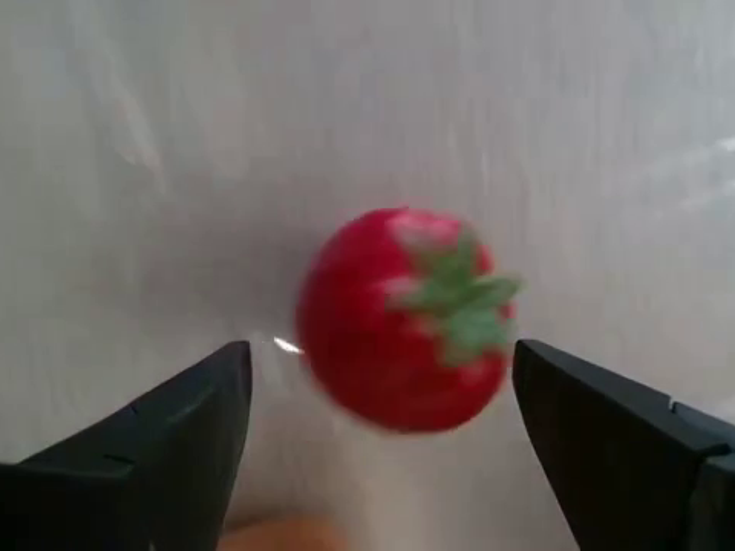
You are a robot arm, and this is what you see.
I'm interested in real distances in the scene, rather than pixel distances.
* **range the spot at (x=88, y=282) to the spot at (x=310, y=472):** 112 millimetres.
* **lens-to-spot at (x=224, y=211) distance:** 182 millimetres.
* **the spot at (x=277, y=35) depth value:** 179 millimetres.
